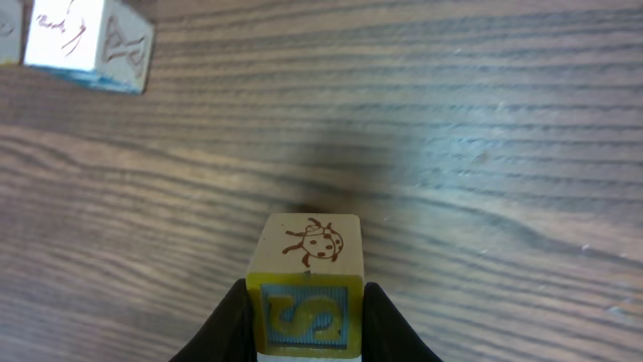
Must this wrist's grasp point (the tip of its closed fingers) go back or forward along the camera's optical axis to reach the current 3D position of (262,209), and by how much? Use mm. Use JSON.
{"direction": "forward", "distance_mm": 40}

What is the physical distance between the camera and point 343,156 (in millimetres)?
131

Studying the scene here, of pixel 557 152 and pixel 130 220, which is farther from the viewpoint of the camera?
pixel 130 220

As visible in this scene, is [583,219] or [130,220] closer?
[583,219]

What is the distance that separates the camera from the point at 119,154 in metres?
0.147

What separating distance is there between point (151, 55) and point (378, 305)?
5.60 inches

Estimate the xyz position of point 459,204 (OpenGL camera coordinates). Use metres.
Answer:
(0.054, -0.010, -0.124)

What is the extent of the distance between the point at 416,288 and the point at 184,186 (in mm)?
105

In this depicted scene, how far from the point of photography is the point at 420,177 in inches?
4.97

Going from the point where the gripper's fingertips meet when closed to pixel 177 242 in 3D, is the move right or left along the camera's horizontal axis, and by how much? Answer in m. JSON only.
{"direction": "left", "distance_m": 0.061}

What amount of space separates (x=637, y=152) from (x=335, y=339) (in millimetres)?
125

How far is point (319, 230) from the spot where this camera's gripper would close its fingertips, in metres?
0.020

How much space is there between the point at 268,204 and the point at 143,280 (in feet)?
0.217

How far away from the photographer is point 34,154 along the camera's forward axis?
0.154 meters

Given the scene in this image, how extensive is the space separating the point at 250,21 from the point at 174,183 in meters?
0.078

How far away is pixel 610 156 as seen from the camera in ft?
0.383

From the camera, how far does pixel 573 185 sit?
0.387ft

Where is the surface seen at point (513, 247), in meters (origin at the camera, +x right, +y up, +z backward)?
(0.073, -0.025, -0.120)

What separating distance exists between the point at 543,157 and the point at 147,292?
0.170 metres

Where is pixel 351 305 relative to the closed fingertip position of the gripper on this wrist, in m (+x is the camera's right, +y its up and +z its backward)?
(0.008, 0.004, 0.014)

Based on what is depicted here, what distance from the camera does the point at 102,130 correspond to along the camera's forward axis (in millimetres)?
148

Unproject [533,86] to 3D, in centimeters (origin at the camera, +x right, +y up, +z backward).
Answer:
(8.1, 3.5, -12.2)

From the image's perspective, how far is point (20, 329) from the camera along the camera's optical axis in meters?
0.151

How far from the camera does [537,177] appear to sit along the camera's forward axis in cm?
12.0
